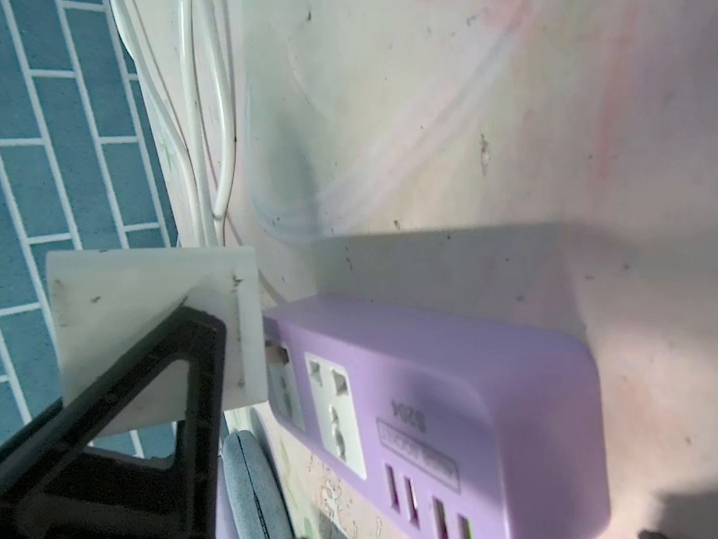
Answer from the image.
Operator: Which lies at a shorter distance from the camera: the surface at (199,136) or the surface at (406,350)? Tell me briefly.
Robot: The surface at (406,350), by the look of it.
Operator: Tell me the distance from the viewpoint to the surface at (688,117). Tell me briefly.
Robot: Somewhere near 6.5 centimetres.
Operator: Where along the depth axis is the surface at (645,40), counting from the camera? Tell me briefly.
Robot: 6.9 centimetres from the camera.
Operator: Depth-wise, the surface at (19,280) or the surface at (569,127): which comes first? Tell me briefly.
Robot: The surface at (569,127).
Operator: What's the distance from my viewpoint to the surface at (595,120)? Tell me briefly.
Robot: The camera is 8.0 centimetres from the surface at (595,120).
